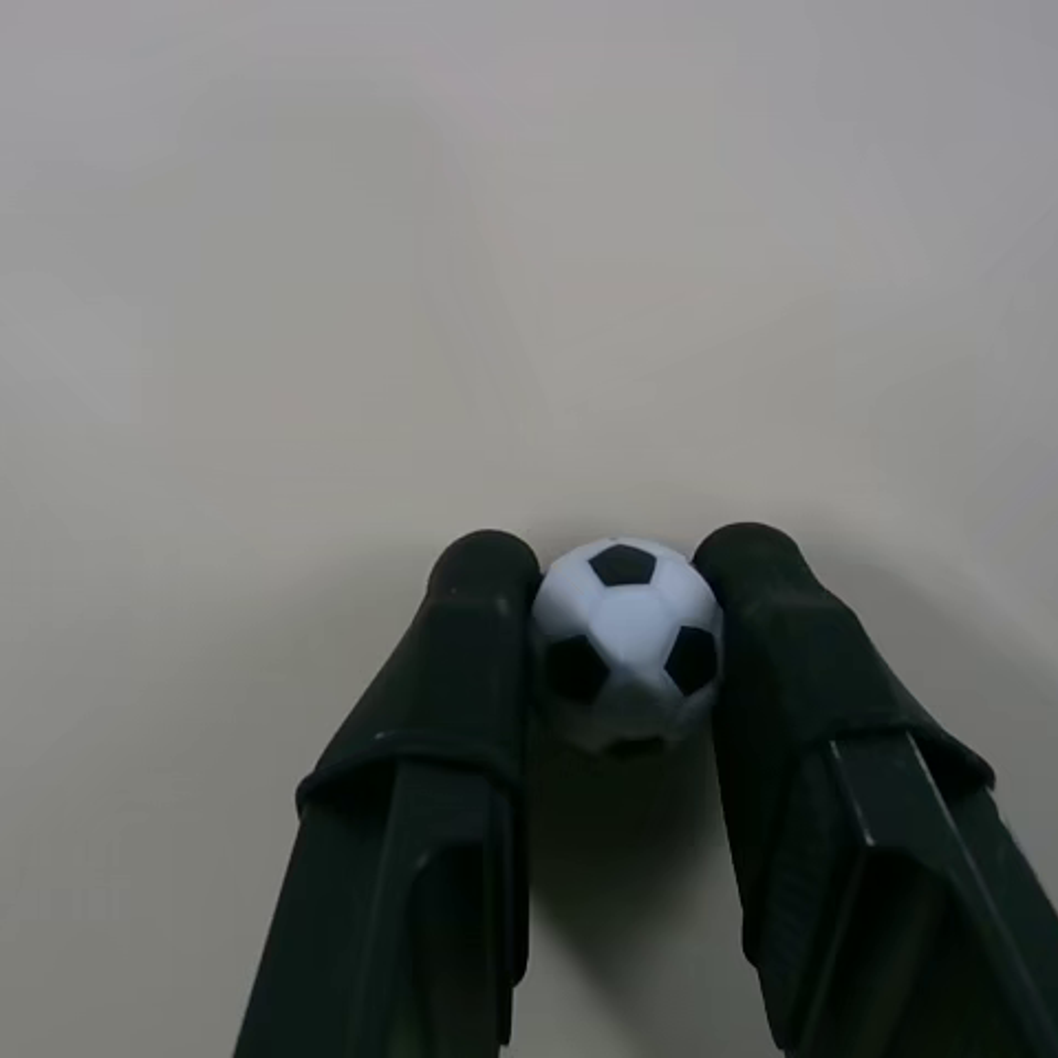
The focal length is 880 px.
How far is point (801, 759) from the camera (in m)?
0.063
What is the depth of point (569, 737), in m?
0.083
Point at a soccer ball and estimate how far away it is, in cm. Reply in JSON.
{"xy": [627, 646], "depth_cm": 7.7}
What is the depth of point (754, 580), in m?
0.081
